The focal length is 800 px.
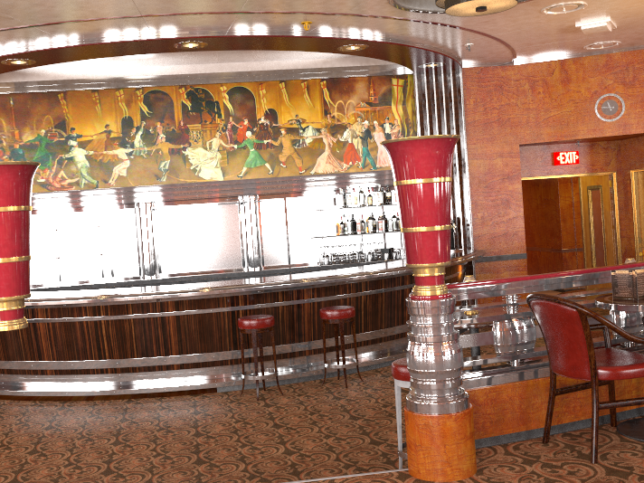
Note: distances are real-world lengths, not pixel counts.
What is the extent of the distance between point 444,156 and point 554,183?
11.0m

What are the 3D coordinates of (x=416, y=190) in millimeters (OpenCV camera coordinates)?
(445, -241, 3798)

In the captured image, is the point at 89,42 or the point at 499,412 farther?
the point at 89,42

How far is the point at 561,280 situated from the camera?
4.53 meters

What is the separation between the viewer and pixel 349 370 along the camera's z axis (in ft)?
27.5

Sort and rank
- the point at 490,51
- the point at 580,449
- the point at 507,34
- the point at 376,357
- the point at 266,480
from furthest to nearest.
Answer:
the point at 490,51
the point at 507,34
the point at 376,357
the point at 266,480
the point at 580,449

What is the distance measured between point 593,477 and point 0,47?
693 cm

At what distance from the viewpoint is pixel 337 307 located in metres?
7.96

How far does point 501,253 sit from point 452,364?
769cm

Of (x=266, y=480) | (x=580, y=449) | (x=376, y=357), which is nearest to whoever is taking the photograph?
(x=580, y=449)

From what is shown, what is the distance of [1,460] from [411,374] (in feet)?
12.1

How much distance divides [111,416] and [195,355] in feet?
3.67

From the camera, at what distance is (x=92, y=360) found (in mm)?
8026

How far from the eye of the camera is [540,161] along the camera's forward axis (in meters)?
11.8

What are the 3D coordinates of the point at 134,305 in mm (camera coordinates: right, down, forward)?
(-1862, 633, 7907)

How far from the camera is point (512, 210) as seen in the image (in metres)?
11.3

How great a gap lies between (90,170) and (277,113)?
2629 mm

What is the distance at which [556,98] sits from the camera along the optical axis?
1110cm

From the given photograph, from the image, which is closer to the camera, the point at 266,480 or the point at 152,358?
the point at 266,480

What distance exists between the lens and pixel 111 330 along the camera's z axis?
7.96 metres

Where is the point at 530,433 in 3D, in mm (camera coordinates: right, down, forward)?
(1127, 1040, 4405)

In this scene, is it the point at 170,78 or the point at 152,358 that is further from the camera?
the point at 170,78

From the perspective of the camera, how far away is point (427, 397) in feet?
12.6
